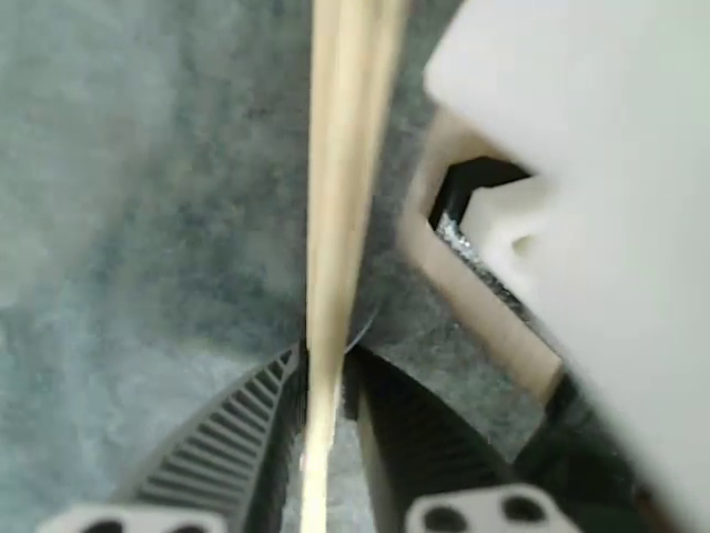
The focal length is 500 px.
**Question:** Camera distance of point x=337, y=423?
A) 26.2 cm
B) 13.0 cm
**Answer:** B

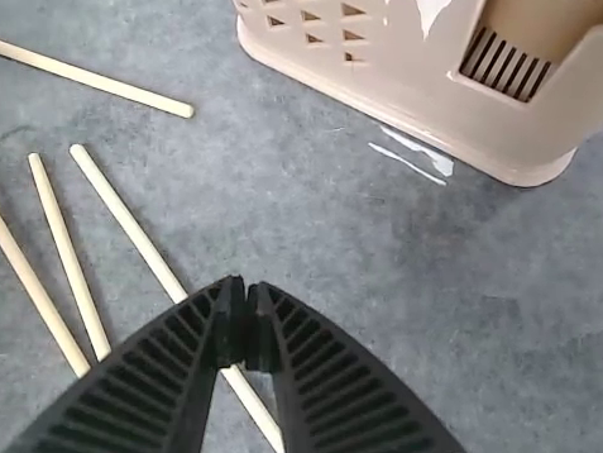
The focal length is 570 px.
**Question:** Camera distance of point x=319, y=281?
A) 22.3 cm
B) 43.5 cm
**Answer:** A

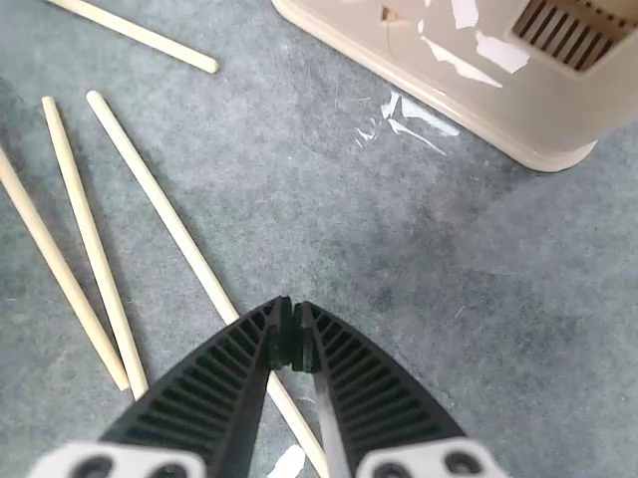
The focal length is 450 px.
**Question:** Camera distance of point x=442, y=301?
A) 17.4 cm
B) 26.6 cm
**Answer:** A

